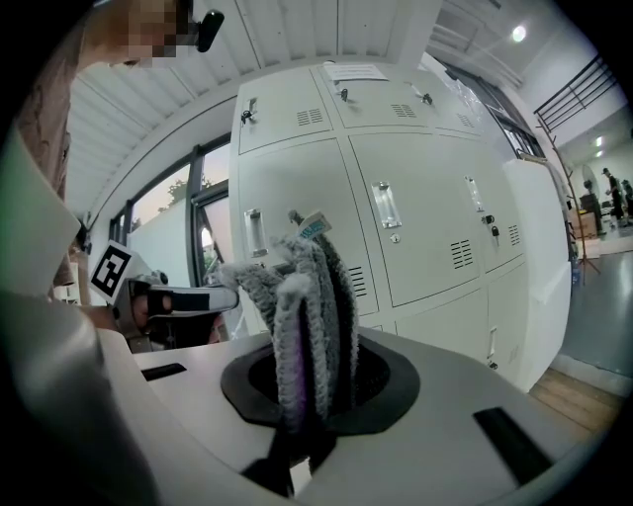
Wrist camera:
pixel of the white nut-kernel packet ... Not visible
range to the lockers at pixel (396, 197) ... 0.299 m
